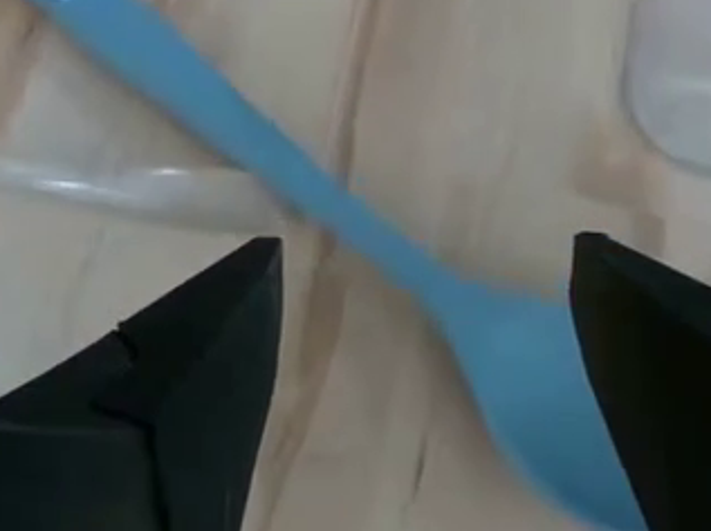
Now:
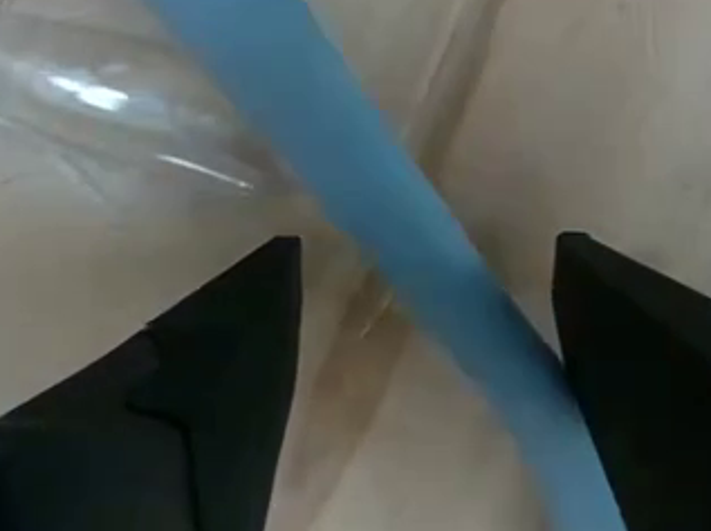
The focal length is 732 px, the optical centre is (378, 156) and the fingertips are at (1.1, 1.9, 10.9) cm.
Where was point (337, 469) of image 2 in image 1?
[327, 359]
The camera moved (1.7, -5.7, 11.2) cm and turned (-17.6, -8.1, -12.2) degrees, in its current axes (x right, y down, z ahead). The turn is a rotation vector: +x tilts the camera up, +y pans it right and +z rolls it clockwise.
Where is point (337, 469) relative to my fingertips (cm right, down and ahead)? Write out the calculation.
Same point in image 1: (327, 359)
Lens distortion: small
Corrected for the turn = (327, 359) rotated by (17.6, 8.1, 12.2) degrees = (414, 126)
Shift in y = 126 - 469 = -343 px
Pixels from centre = 126 - 156 = -30 px
Depth = (focal length · move down - pixels from centre · move ahead) / shift = (732 · (-5.7) - (-30) · 11.2) / (-343) = (-4172.4 - (-336)) / (-343) = -3836.4 / (-343) = 11.2 cm
Right of the camera = (x - centre x) · depth / focal length = (337 - 378) · 11.2 / 732 = -0.6 cm
Down from the camera = (y - centre y) · depth / focal length = (469 - 156) · 11.2 / 732 = 4.8 cm
Offset = (right, down, depth) - fingertips = (-0.6, 4.8, 11.2) - (1.1, 1.9, 10.9) = (-1.7, 2.9, 0.3) cm
Would closing now pinch that exact spot? no
